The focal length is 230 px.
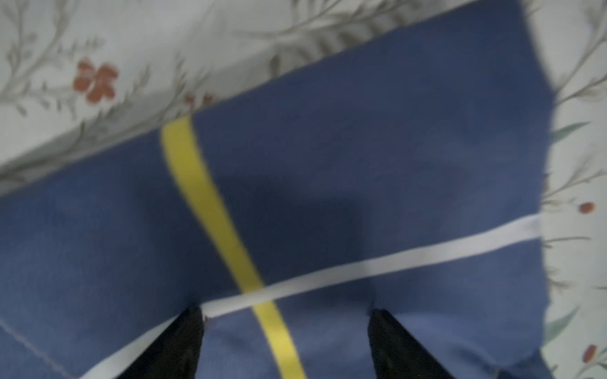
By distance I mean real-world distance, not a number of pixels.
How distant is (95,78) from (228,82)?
4.9 cm

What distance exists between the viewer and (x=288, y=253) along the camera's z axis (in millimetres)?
94

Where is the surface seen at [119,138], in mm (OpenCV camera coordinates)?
(-73, -19, 87)

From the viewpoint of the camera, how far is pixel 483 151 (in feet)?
0.299

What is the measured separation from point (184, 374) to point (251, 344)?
0.029 meters

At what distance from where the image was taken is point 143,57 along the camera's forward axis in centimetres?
8.4

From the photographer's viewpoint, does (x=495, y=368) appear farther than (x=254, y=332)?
Yes

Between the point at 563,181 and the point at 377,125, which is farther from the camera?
the point at 563,181

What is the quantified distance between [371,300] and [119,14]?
144mm

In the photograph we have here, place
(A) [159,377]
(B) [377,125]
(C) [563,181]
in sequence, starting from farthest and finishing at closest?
(C) [563,181] > (B) [377,125] > (A) [159,377]

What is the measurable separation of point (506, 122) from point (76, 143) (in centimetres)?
16.4

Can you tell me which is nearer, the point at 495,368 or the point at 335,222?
the point at 335,222

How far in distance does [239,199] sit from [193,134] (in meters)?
0.027

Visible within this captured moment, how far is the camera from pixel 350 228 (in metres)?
0.095

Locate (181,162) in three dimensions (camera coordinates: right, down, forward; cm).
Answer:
(-4.4, -0.9, 8.0)

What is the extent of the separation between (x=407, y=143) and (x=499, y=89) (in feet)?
0.120

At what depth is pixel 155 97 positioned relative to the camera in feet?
0.286

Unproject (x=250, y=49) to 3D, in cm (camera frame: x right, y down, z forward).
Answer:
(-2.1, -5.1, 9.0)

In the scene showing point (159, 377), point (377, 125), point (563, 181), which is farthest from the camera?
point (563, 181)

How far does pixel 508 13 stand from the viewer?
0.280 feet

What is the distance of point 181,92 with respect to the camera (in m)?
0.088

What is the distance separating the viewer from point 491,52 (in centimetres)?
8.6

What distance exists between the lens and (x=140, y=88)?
8.6 cm
